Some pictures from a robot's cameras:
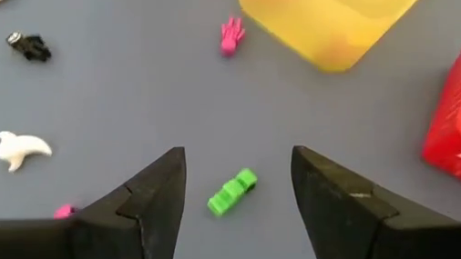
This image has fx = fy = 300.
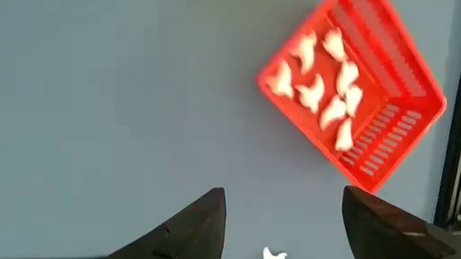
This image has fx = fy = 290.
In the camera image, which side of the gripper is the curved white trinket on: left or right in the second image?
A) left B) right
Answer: B)
